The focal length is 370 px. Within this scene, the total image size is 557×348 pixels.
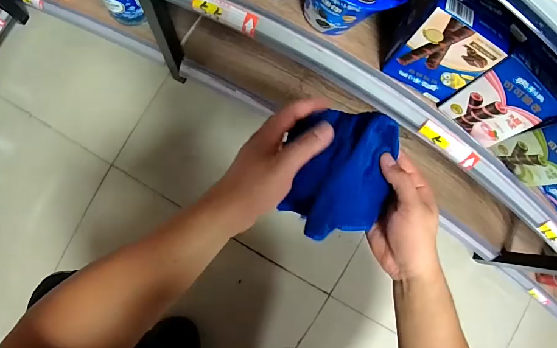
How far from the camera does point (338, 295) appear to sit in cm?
85.2

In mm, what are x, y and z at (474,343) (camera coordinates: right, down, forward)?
(569, 448, 864)

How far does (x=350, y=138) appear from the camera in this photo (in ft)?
1.248

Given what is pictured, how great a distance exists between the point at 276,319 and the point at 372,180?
55.2 centimetres

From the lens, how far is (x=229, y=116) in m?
0.898

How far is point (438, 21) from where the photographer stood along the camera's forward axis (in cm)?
31.4

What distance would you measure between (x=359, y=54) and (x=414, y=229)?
0.732 ft

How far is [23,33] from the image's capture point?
2.775 feet

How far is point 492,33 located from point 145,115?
30.00 inches

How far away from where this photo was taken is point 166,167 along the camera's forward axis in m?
0.854

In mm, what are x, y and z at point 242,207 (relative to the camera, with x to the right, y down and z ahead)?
(-34, 31, 351)

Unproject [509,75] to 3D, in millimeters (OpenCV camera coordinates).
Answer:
(245, -107, 327)

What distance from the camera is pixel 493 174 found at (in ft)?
1.527

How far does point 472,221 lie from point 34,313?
86.9cm

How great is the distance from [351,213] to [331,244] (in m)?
0.486

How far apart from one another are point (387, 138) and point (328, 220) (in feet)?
0.349

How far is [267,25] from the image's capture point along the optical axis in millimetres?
450

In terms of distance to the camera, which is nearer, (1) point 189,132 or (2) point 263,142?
(2) point 263,142

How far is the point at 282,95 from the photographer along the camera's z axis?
765 mm
